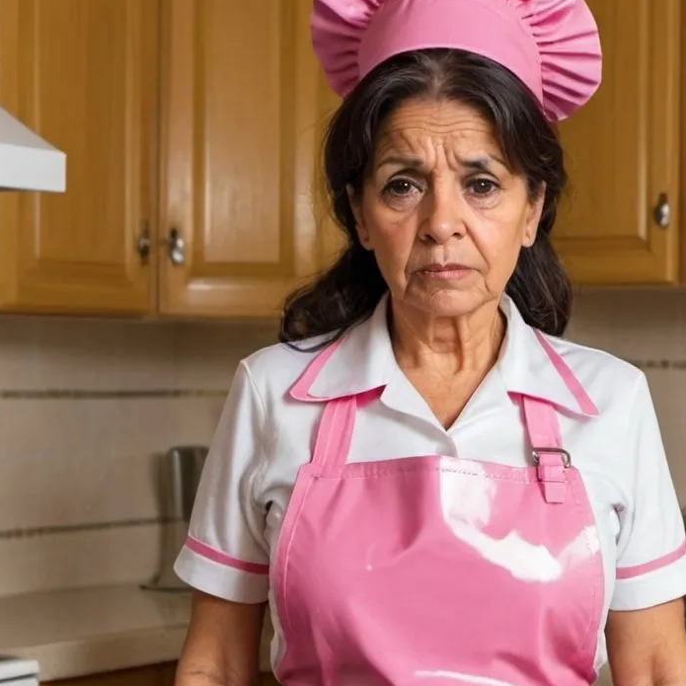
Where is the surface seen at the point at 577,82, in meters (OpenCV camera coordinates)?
(0.23, -0.26, 1.61)

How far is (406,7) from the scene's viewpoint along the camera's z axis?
153cm

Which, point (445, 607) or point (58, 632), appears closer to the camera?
point (445, 607)

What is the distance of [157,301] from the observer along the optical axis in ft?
10.1

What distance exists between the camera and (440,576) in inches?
58.5

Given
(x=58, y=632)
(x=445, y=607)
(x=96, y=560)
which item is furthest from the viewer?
(x=96, y=560)

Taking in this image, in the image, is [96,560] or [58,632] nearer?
[58,632]

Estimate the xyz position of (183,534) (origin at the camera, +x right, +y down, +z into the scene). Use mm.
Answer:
(-340, 408, 3460)

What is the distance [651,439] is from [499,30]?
42cm

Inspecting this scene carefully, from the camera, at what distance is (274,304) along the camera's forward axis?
10.3ft

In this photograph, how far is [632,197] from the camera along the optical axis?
284 centimetres

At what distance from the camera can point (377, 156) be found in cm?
154

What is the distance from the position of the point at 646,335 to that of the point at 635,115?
516 millimetres

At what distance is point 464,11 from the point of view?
1522 mm

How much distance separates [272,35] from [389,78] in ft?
5.40

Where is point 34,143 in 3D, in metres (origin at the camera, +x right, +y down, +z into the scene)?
(-0.49, -0.31, 2.59)

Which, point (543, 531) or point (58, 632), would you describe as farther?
point (58, 632)

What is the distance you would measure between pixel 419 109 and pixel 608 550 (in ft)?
1.48

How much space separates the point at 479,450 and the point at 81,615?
1.58 m

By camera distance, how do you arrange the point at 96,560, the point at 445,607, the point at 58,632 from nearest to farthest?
the point at 445,607, the point at 58,632, the point at 96,560

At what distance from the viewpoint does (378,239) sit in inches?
60.7

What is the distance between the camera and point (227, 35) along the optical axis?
310cm

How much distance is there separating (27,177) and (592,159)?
3.25 feet
